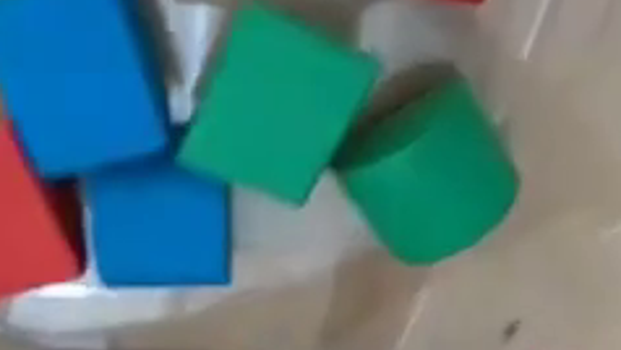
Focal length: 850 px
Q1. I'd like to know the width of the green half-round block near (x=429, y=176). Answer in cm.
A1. 3.6 centimeters

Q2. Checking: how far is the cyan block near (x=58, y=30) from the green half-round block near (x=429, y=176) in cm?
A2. 8.2 centimeters

